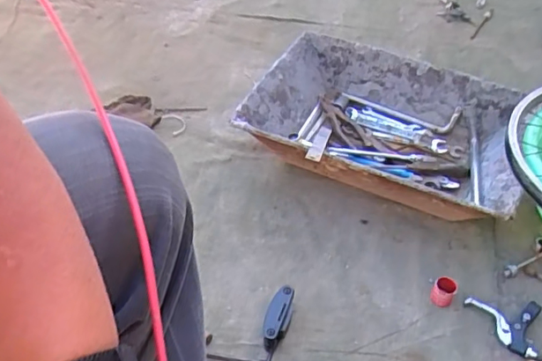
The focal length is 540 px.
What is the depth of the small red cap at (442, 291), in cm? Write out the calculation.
Edge pixels: (450, 277), (437, 306)
Actual size ≈ 4.7 cm
Size in pixels = √((450 - 437)² + (306 - 277)²) = 32 px
Distance from the camera = focal length × actual size / size in pixels = 540 × 4.7 / 32 = 79.3 cm
